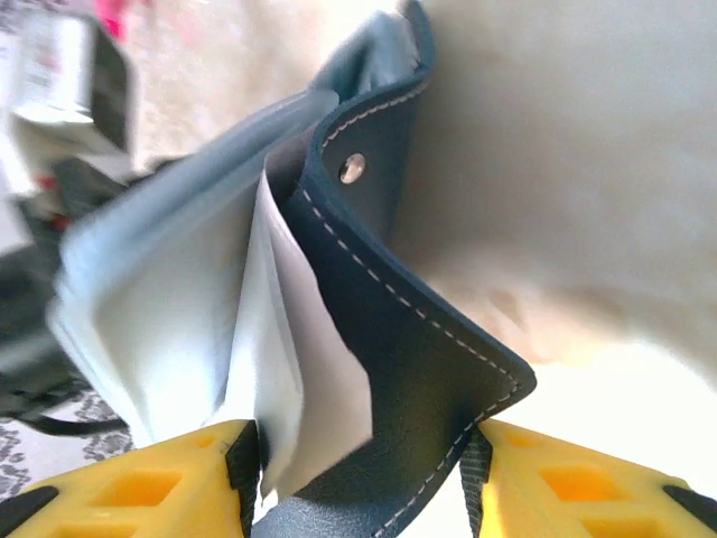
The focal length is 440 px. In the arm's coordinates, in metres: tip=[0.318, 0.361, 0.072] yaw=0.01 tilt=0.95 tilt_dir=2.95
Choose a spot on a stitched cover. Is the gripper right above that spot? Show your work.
Stitched cover: at (416, 370)
Where the gripper would land: (361, 440)
Gap right in the picture: about 0.014 m
Gap up in the picture: about 0.023 m
Picture right, in the arm's axes = (cos(yaw), sin(yaw)) = (cos(0.01), sin(0.01)) = (1.000, 0.010)
Picture up, in the arm's axes = (-sin(yaw), cos(yaw)) = (-0.010, 1.000)
Move = gap right * picture right + gap up * picture up = 0.014 * (1.000, 0.010) + 0.023 * (-0.010, 1.000) = (0.014, 0.023) m
Goal = tip + move = (0.318, 0.361) + (0.014, 0.023) = (0.332, 0.384) m
Length of the move = sqrt(0.014^2 + 0.023^2) = 0.027 m
Lined up (within 0.02 m)? 0.027 >= 0.02, so no
